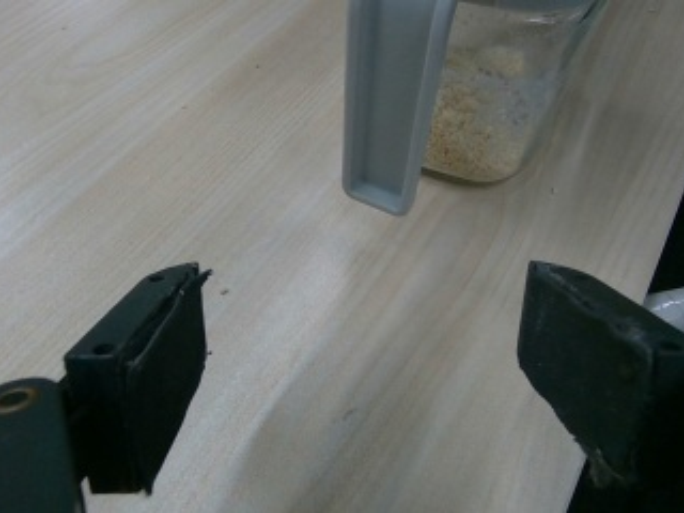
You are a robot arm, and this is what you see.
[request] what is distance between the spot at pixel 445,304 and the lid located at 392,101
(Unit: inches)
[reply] Around 2.7 inches, point to point.
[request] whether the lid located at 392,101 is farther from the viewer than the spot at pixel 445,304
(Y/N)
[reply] N
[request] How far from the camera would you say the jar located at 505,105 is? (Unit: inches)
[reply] Its depth is about 5.7 inches.
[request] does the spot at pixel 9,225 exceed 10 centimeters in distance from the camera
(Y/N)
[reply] Y
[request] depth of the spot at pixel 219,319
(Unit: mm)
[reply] Close to 149 millimeters.
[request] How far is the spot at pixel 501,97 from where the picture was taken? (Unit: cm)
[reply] Its depth is about 14.1 centimeters.
